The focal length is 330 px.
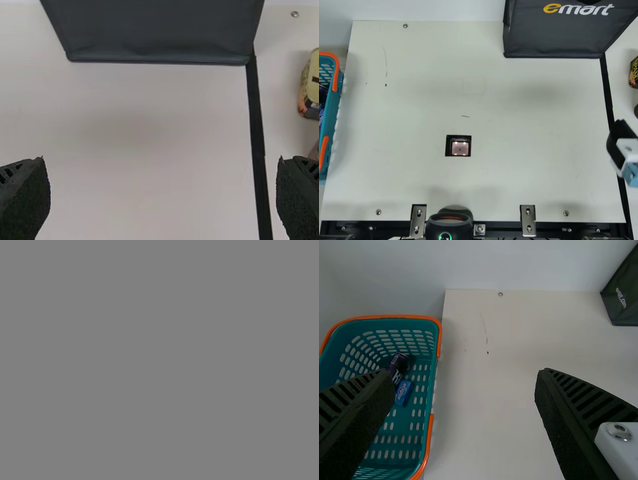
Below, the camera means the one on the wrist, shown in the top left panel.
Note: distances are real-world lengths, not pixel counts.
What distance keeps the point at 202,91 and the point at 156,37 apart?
10.6cm

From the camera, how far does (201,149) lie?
470mm

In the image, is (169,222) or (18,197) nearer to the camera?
(18,197)

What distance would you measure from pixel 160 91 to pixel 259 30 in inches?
8.15

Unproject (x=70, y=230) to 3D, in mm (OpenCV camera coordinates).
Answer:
(-114, 142, 427)

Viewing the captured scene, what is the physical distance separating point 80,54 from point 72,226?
0.27 m

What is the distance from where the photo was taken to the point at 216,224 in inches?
16.47

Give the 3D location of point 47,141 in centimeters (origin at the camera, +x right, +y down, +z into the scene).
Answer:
(-16.1, 3.1, 49.1)

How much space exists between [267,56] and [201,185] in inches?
9.80

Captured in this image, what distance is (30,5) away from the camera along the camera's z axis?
2.046 feet

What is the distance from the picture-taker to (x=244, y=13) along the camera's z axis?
17.78 inches

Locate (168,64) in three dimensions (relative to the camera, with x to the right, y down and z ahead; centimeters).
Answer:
(1.6, -8.8, 54.4)

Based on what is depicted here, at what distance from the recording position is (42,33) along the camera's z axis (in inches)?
23.21

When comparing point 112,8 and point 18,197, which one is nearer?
point 18,197

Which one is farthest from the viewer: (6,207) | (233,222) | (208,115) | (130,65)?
(130,65)

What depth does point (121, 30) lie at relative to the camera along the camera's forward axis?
0.50 m

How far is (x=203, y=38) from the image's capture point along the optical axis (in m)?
0.50

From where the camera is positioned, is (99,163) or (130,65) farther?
(130,65)

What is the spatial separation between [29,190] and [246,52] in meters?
0.47

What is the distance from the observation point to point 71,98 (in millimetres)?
524

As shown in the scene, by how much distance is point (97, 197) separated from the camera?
0.45m

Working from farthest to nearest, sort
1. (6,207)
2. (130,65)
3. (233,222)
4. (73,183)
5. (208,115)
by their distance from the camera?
(130,65)
(208,115)
(73,183)
(233,222)
(6,207)

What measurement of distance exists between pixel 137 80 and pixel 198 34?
0.387ft
